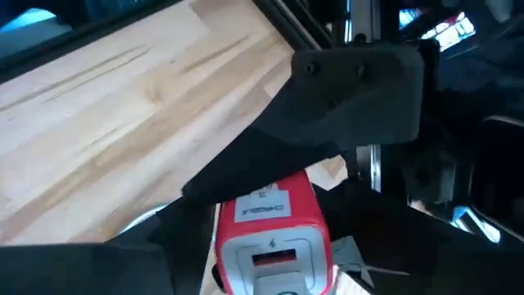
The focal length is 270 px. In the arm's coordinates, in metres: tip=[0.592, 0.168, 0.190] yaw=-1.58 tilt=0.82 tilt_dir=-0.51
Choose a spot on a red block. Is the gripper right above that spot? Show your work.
Red block: at (270, 233)
Where the gripper would land: (186, 223)
Gap right in the picture ≈ -0.023 m, ignoring height (the point only appears right of the landing spot because of the viewpoint)
Gap up in the picture ≈ -0.017 m
Picture right, in the arm's axes = (cos(yaw), sin(yaw)) = (cos(-1.58), sin(-1.58)) = (-0.009, -1.000)
Picture up, in the arm's axes = (-sin(yaw), cos(yaw)) = (1.000, -0.009)
Move = gap right * picture right + gap up * picture up = -0.023 * (-0.009, -1.000) + (-0.017) * (1.000, -0.009) = (-0.017, 0.023) m
Target = tip + move = (0.592, 0.168) + (-0.017, 0.023) = (0.575, 0.191) m
Distance to move = sqrt((-0.017)^2 + 0.023^2) = 0.029 m
Lined up (within 0.02 m)? 0.029 >= 0.02, so no
